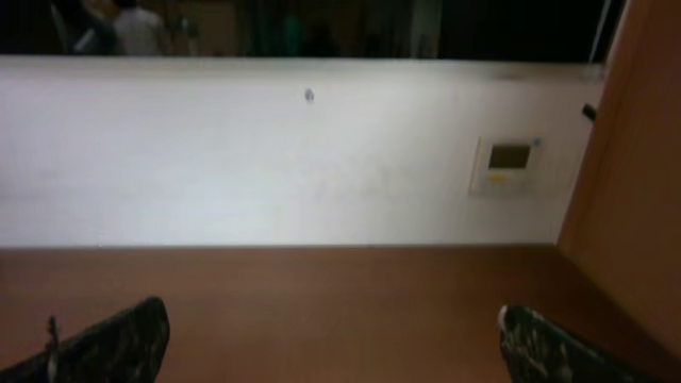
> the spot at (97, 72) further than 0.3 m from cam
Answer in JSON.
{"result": true}
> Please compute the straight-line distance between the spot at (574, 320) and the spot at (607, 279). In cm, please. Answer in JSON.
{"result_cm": 14.7}
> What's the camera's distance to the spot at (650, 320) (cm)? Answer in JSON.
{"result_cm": 58.2}
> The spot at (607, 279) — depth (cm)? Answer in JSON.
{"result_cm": 67.2}
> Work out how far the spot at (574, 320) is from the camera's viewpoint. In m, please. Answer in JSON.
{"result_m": 0.599}
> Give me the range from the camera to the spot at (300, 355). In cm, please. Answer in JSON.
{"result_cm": 52.1}
